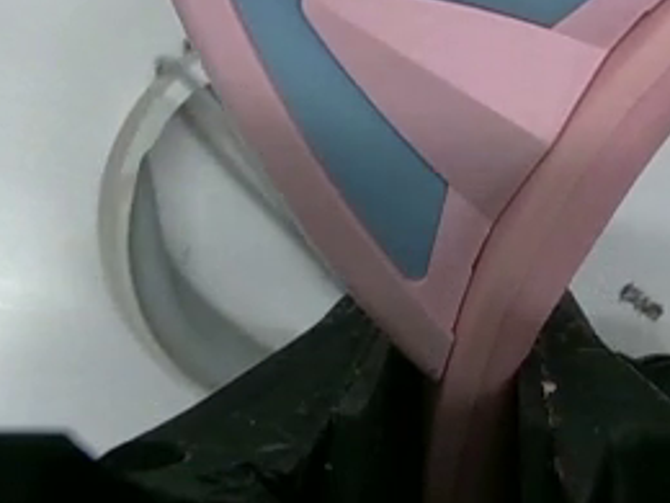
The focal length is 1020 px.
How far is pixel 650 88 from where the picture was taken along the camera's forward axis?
0.289ft

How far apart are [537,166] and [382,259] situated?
18 millimetres

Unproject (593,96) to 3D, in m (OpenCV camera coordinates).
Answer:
(0.024, -0.014, 0.090)

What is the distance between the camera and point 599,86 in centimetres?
8.9

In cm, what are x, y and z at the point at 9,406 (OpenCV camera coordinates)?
(-13.1, 6.2, 45.1)

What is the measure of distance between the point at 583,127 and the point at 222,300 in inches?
15.54

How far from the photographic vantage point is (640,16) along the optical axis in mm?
88

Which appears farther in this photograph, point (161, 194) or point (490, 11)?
point (161, 194)

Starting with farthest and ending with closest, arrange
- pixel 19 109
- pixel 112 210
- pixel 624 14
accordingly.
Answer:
pixel 19 109 → pixel 112 210 → pixel 624 14

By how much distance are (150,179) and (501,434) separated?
1.120ft

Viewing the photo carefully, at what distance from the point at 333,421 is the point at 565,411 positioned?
0.020 meters

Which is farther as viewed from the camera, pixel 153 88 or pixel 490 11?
pixel 153 88

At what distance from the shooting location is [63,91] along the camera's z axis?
46.6cm

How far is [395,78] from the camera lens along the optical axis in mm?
93

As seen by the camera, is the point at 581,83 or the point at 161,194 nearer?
the point at 581,83

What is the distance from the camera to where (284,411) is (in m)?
0.090

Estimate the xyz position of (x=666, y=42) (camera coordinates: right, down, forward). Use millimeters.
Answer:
(30, -19, 87)

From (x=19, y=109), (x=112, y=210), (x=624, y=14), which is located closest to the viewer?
(x=624, y=14)

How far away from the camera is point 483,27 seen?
90 mm

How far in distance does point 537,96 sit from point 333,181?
0.021 meters

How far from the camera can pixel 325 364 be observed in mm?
102

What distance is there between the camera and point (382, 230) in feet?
0.322
